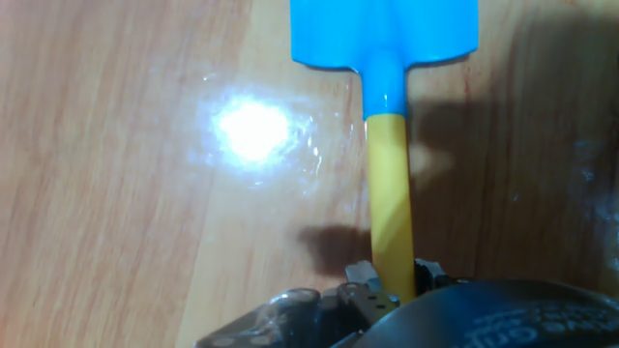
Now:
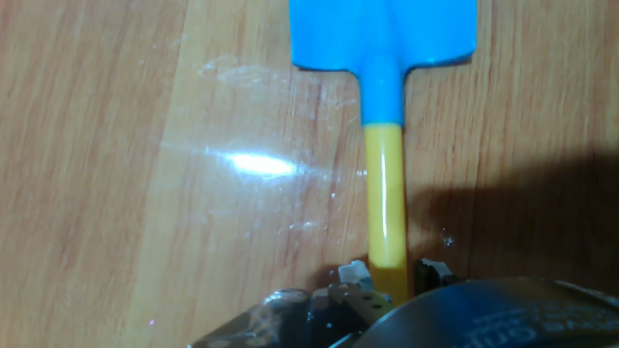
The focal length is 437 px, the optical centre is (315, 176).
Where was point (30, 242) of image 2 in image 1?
out of view
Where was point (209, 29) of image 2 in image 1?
[219, 259]
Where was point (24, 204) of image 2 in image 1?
out of view
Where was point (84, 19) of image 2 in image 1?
[103, 242]
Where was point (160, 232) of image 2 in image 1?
out of view
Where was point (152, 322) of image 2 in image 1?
out of view
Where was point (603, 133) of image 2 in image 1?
out of view
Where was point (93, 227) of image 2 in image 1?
out of view
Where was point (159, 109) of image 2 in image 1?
[171, 327]
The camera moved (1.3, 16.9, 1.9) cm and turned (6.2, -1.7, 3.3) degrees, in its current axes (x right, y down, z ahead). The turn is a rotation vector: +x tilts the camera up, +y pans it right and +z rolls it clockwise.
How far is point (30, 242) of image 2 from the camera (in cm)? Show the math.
Match in image 1: out of view, so can't triangulate
Estimated depth ≈ 25.4 cm
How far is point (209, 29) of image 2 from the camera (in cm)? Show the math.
Match in image 1: (219, 259)
Lens distortion: small
Without the rotation = (219, 259) rotated by (-6.2, 1.7, -3.3) degrees = (236, 314)
Disparity in y = 314 - 29 = 285 px
Pixels from centre = 314 - 176 = 138 px
Depth = (focal length * move down - pixels from centre * move ahead) / disparity = (437 * 16.9 - 138 * 1.9) / 285 = (7385.3 - 262.2) / 285 = 7123.1 / 285 = 25.0 cm
